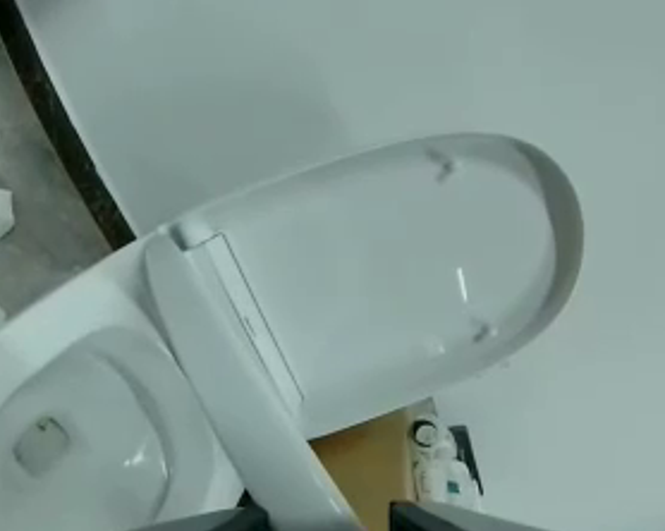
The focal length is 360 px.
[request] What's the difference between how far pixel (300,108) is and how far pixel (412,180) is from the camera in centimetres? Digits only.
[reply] 21.8
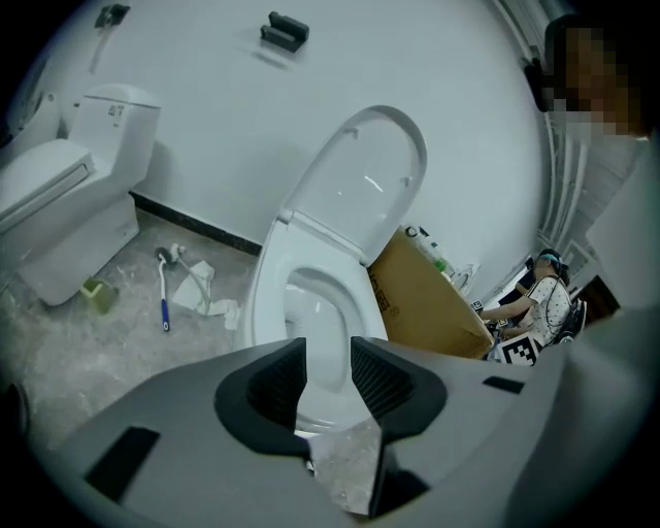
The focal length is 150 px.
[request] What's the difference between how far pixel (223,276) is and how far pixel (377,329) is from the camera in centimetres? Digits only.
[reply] 31.7
